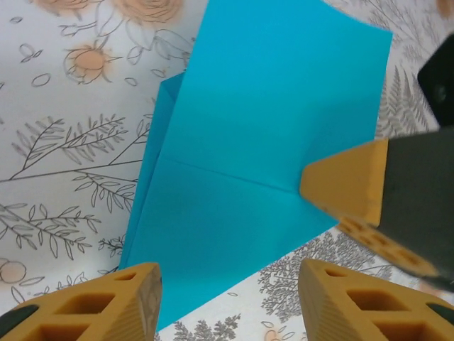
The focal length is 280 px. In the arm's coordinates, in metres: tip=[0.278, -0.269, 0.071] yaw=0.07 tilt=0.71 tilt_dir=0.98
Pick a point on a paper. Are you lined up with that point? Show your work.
Paper: at (224, 211)
Where the gripper would land if lowered vertically: (192, 256)
Offset right in the picture ≈ 0.013 m
Offset up in the picture ≈ 0.020 m
Picture right, in the arm's axes = (cos(yaw), sin(yaw)) = (cos(0.07), sin(0.07)) = (0.998, 0.070)
Picture up, in the arm's axes = (-sin(yaw), cos(yaw)) = (-0.070, 0.998)
Move = offset right * picture right + offset up * picture up = 0.013 * (0.998, 0.070) + 0.020 * (-0.070, 0.998) = (0.012, 0.021) m
Target = tip + move = (0.278, -0.269) + (0.012, 0.021) = (0.290, -0.248) m
Distance to move = sqrt(0.012^2 + 0.021^2) = 0.024 m
Lined up (within 0.02 m)? 0.024 >= 0.02, so no
